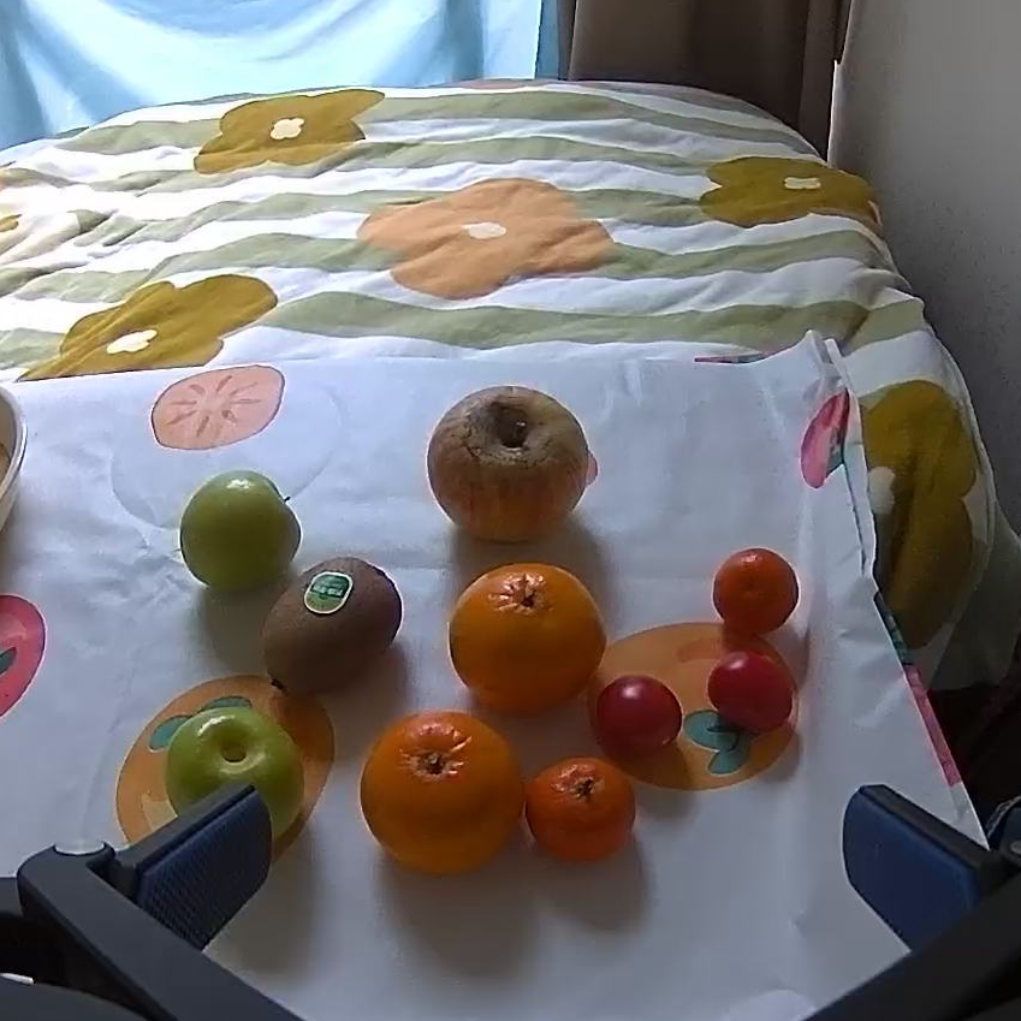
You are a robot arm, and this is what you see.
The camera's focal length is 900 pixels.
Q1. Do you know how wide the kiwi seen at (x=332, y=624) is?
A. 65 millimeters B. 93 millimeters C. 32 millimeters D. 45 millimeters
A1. A. 65 millimeters

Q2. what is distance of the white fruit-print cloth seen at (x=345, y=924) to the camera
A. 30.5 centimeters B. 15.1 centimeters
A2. A. 30.5 centimeters

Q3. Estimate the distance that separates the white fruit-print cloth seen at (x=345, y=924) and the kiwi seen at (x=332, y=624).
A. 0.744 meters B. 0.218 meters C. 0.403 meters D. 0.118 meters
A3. D. 0.118 meters

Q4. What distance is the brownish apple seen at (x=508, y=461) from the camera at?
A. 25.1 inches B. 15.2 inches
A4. B. 15.2 inches

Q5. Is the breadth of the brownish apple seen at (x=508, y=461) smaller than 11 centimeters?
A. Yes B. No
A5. A. Yes

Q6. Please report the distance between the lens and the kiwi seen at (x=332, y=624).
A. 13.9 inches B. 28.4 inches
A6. A. 13.9 inches

